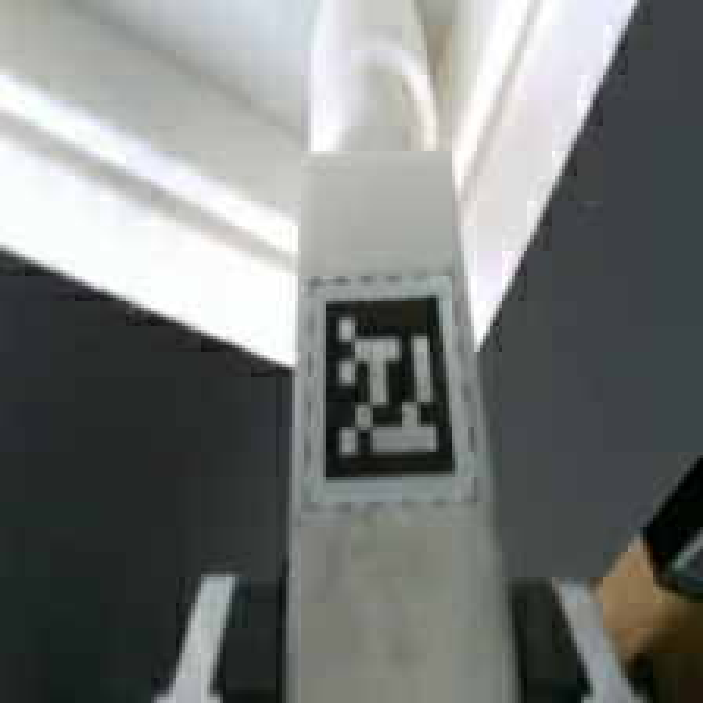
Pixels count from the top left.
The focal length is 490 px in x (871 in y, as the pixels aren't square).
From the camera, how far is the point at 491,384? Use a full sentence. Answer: From the viewpoint of this photo, the point at 491,384 is 0.208m away.
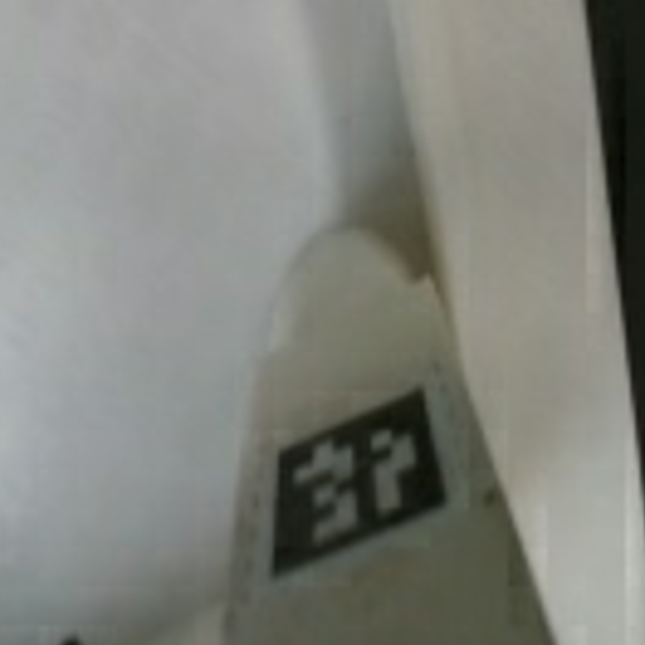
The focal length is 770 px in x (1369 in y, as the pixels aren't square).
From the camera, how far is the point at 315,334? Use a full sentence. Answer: From the viewpoint of this photo, the point at 315,334 is 0.129m away.
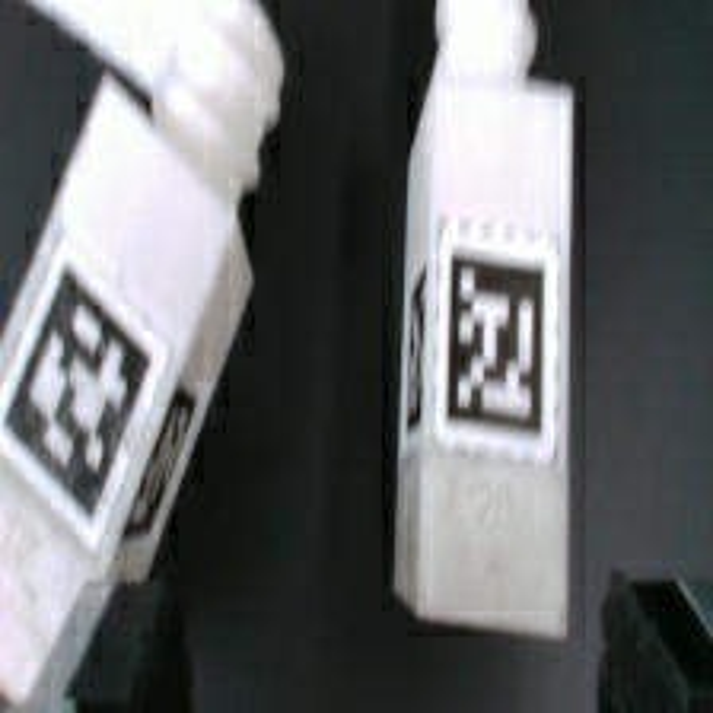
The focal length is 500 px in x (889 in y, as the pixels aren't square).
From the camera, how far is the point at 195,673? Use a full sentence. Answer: From the viewpoint of this photo, the point at 195,673 is 0.121m away.
